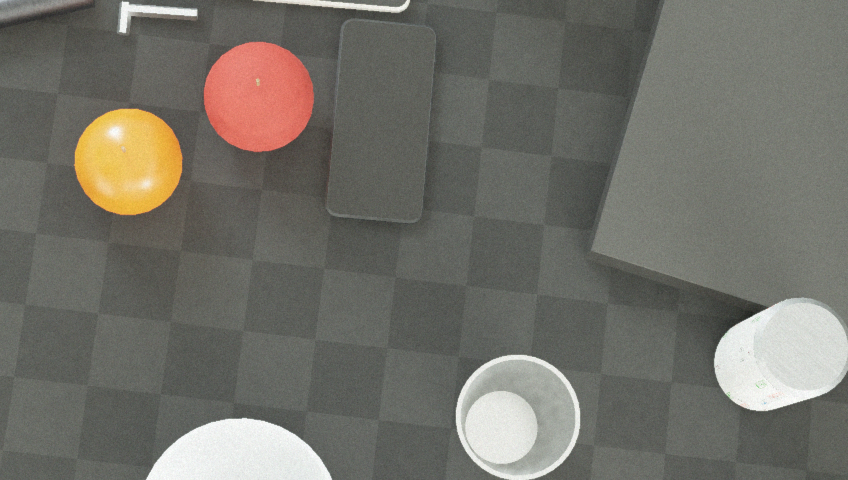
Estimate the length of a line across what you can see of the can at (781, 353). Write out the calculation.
Actual size ≈ 6.4 cm
Edges: (761, 312), (805, 399)
Size in pixels = √((805 − 761)² + (399 − 312)²) = 97 px
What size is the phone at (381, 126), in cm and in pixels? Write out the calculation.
Actual size ≈ 14.8 cm
Edges: (373, 220), (391, 22)
Size in pixels = √((391 − 373)² + (220 − 22)²) = 199 px
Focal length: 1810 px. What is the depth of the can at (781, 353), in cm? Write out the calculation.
Distance = focal length × actual size / size in pixels = 1810 × 6.4 / 97 = 119.4 cm
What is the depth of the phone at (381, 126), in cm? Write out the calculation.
Distance = focal length × actual size / size in pixels = 1810 × 14.8 / 199 = 134.6 cm
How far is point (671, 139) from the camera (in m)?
1.29
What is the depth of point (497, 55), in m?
1.33
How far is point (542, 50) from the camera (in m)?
1.33
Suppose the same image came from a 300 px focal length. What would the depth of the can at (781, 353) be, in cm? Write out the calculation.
Distance = focal length × actual size / size in pixels = 300 × 6.4 / 97 = 19.8 cm
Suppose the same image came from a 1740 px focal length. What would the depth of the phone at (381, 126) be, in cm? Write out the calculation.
Distance = focal length × actual size / size in pixels = 1740 × 14.8 / 199 = 129.4 cm
